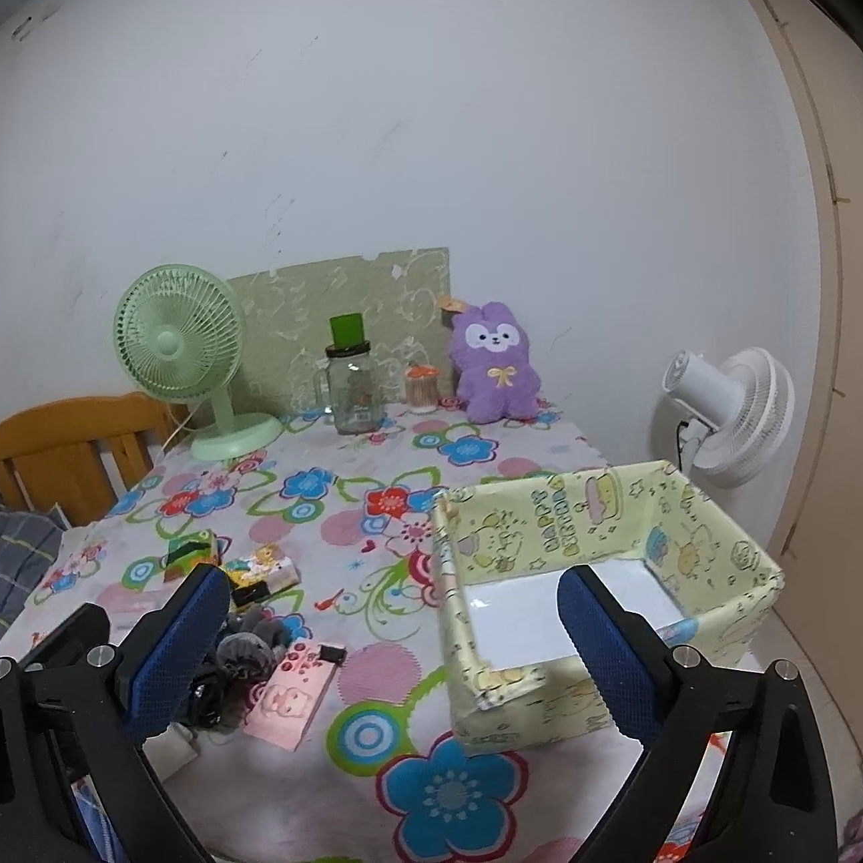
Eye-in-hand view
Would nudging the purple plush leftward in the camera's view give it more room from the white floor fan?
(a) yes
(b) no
a
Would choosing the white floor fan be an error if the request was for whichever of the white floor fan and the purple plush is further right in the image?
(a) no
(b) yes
a
